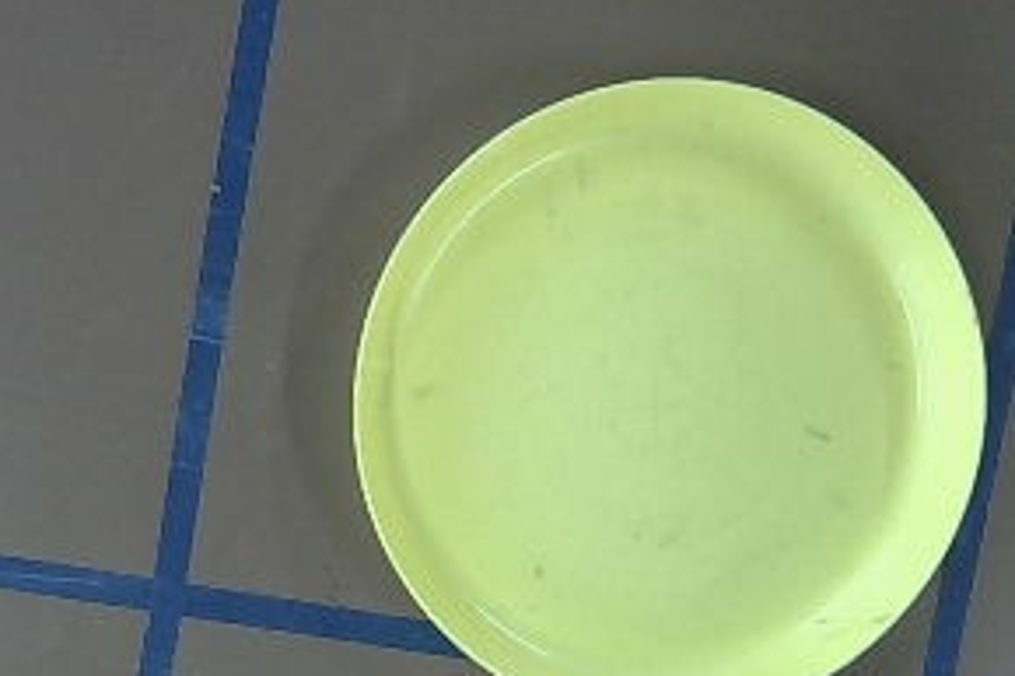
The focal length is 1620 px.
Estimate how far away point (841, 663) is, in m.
0.479
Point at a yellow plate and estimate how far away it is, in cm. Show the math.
Position in the image: (666, 394)
Endpoints: (441, 627), (897, 172)
Span in the image = √((897 − 441)² + (627 − 172)²) = 644 px
Real span ≈ 18.3 cm
Depth = focal length × real span / span in the image = 1620 × 18.3 / 644 = 46.0 cm
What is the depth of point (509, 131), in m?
0.453
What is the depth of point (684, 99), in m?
0.457
